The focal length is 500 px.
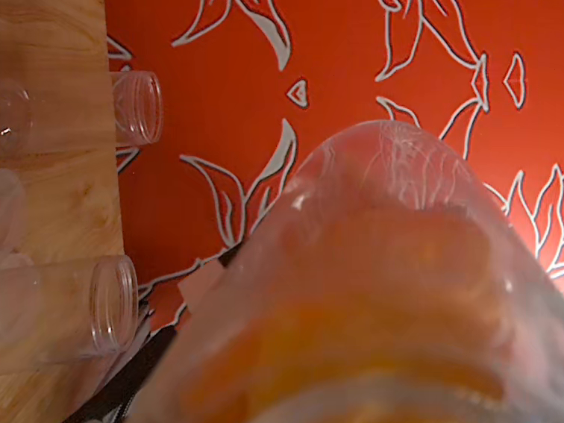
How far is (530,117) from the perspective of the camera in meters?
0.773

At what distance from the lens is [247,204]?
2.752 feet

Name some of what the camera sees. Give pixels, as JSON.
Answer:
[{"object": "jar", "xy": [392, 370]}]

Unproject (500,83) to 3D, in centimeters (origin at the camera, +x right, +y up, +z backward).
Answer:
(36.5, 19.5, -76.5)

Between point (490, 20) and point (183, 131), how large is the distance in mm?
523

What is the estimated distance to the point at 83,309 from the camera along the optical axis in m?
0.382

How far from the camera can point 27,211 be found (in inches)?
20.47

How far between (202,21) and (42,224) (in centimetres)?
37.8

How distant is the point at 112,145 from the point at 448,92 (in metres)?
0.504

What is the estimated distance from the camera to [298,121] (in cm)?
80.2

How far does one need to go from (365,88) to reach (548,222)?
0.384 m

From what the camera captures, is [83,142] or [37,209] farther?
[83,142]

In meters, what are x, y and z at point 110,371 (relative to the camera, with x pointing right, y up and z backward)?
(-0.199, -0.174, -0.719)

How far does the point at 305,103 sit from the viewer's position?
0.795 meters

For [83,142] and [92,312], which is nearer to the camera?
[92,312]

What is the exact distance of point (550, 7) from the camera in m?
0.731

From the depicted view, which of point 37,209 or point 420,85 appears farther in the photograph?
point 420,85

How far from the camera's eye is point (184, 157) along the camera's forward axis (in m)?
0.827
